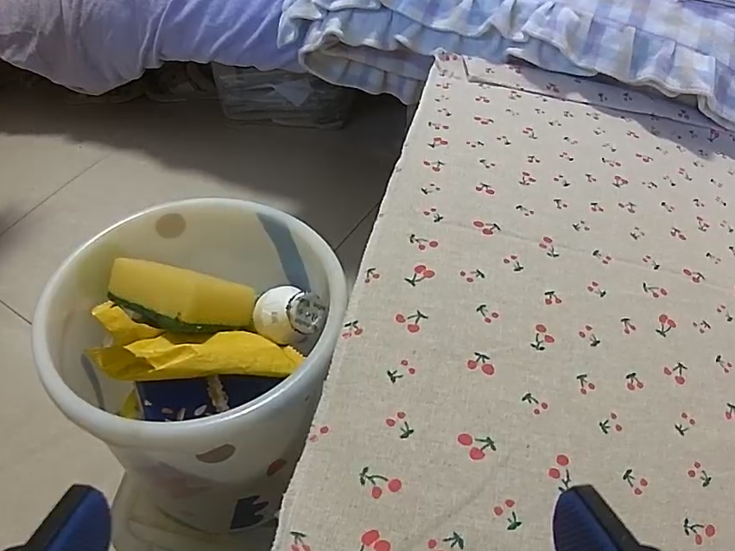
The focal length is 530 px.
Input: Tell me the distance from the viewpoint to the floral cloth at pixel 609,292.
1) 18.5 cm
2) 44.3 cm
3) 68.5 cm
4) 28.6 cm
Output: 4)
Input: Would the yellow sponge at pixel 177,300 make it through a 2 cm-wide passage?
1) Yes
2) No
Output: 2)
